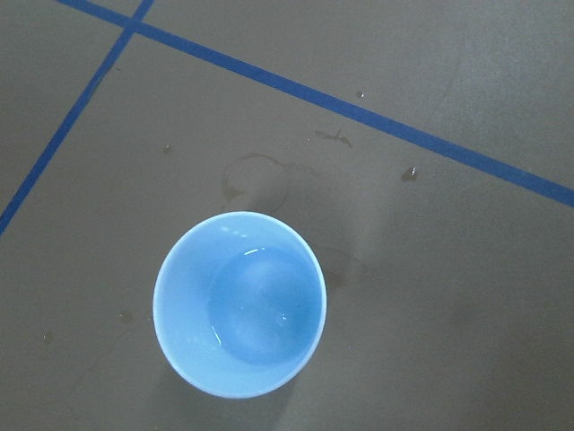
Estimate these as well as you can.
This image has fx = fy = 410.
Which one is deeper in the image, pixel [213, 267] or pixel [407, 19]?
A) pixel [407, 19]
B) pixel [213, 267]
A
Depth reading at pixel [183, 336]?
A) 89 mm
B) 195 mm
B
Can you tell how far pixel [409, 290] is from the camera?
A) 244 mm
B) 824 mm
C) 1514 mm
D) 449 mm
A
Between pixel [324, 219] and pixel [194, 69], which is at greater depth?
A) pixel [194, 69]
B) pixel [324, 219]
A
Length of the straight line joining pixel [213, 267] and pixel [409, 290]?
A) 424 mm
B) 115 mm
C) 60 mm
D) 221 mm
B
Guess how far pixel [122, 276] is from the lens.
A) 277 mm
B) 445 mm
A
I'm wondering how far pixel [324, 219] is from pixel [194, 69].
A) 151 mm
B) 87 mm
A
